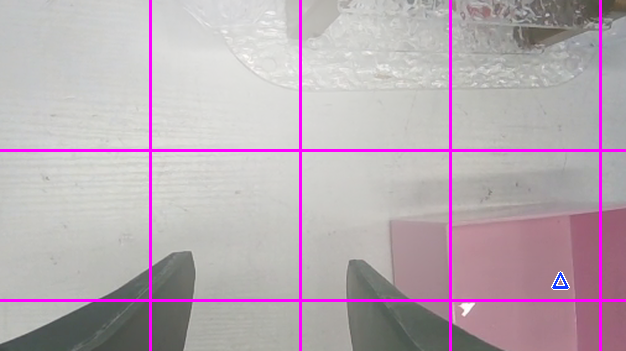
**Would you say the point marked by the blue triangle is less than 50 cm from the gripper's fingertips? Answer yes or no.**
yes

